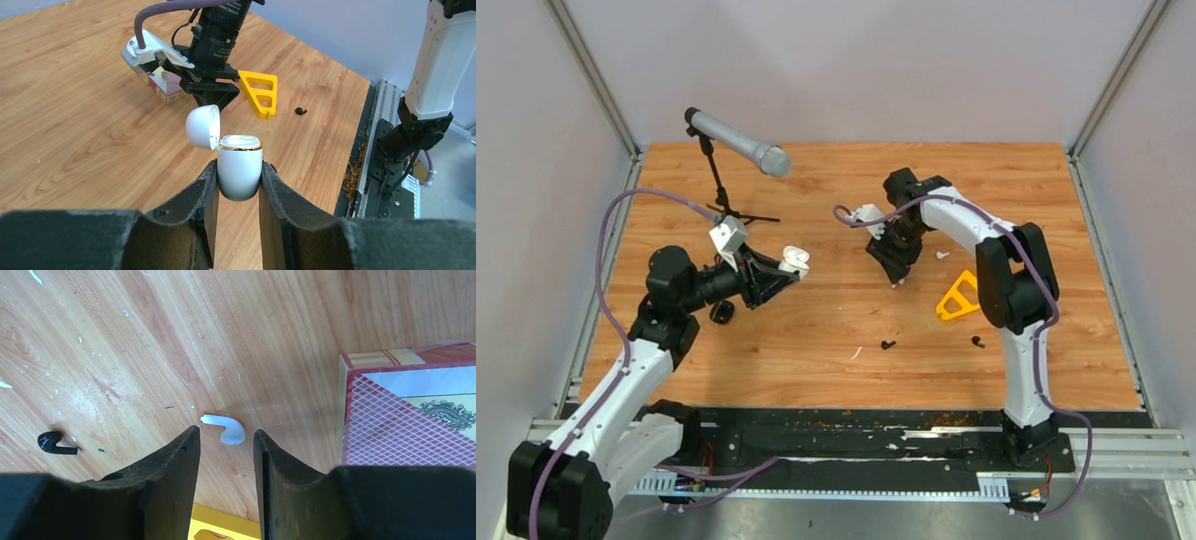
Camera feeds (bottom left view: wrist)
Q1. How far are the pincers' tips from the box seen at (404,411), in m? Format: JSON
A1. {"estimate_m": 0.096}

